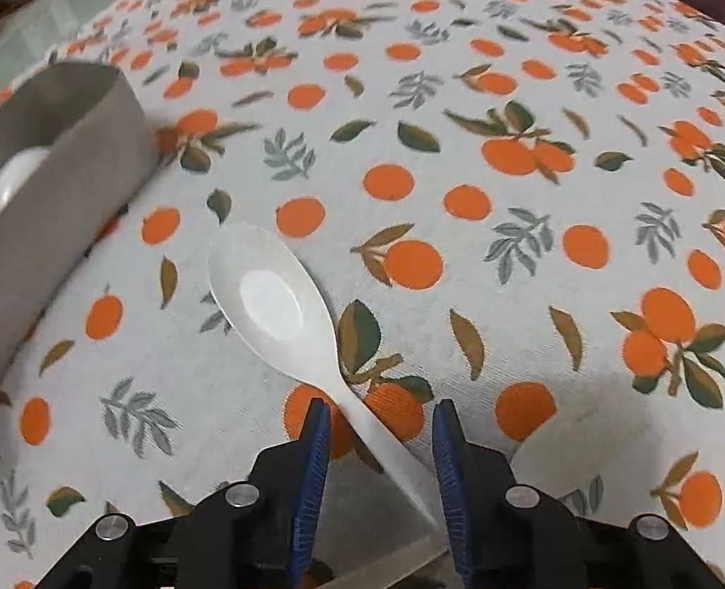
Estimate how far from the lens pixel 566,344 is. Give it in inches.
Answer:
5.6 in
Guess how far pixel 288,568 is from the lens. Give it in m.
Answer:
0.064 m
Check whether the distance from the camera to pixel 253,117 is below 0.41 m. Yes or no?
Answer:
yes
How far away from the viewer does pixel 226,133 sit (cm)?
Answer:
21.0 cm
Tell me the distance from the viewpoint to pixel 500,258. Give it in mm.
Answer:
160 mm
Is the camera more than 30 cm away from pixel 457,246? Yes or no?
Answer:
no
